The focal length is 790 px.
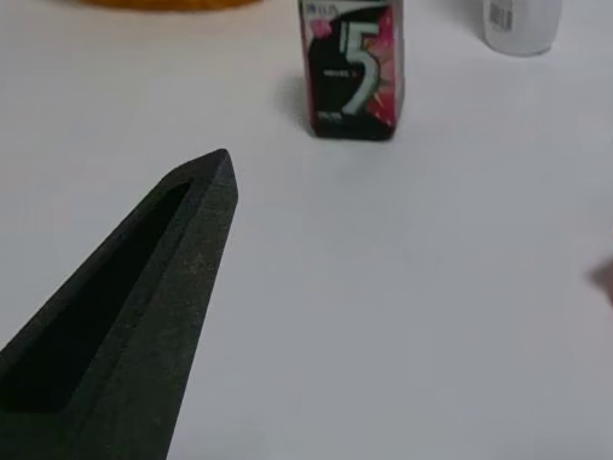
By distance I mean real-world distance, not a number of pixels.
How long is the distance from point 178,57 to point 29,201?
0.14 meters

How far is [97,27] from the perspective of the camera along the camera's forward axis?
1.682ft

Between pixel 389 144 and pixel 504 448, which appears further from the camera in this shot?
pixel 389 144

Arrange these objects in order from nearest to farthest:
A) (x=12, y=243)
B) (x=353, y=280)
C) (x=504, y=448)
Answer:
(x=504, y=448), (x=353, y=280), (x=12, y=243)

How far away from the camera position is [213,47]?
48.3 centimetres

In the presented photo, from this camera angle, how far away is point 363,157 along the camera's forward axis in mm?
377

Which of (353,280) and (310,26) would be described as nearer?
(353,280)

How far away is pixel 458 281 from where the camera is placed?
305 millimetres

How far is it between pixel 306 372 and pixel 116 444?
0.20 m

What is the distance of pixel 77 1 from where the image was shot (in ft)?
1.79

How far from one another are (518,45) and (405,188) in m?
0.15

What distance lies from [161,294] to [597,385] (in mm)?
201

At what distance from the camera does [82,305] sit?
94 mm

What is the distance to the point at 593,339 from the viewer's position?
27.2cm

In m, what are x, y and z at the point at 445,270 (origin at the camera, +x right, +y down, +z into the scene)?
(0.056, 0.016, 0.309)

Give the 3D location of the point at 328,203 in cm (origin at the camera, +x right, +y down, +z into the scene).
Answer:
(1.1, -1.2, 35.2)

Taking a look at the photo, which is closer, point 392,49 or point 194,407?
point 194,407

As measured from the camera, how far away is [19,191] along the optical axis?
37.9 cm

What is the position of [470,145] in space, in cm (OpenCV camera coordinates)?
(8.1, -4.1, 37.9)

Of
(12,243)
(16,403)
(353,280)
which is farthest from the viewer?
(12,243)

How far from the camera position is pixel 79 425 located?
0.08 meters

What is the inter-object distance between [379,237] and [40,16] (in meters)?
0.31

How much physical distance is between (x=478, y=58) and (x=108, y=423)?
1.329 feet
